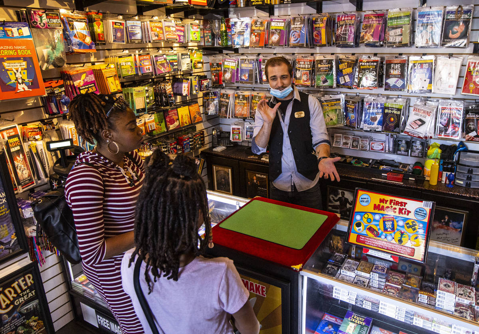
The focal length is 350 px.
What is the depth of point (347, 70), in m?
3.69
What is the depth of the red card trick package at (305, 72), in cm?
388.3
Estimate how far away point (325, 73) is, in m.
3.79
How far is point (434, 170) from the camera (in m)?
3.42
